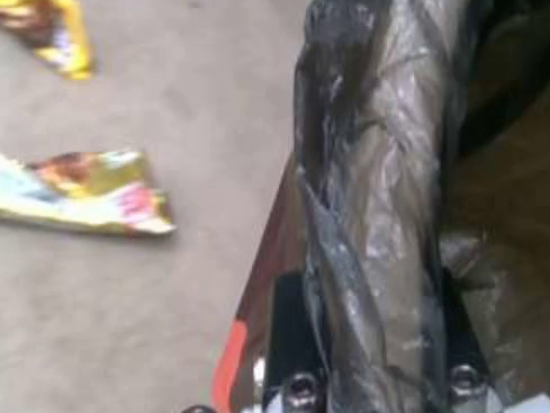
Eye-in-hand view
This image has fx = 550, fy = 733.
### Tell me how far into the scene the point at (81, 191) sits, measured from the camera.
503 millimetres or so.

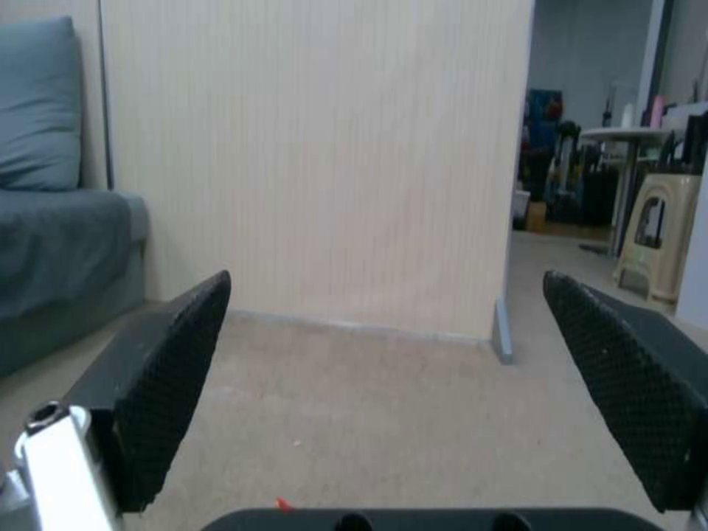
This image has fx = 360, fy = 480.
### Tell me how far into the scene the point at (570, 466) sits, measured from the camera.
663 millimetres or so.

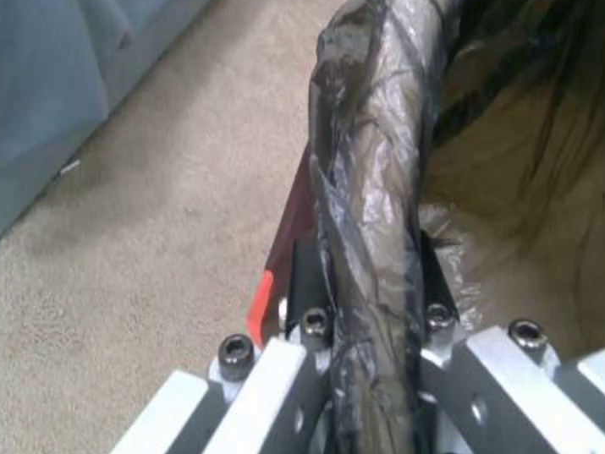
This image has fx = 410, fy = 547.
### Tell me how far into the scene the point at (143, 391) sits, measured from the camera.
393 millimetres or so.

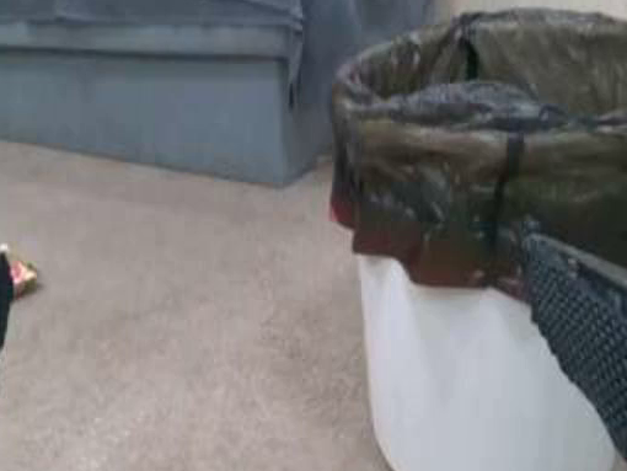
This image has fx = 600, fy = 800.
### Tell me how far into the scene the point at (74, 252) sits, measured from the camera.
870 millimetres or so.

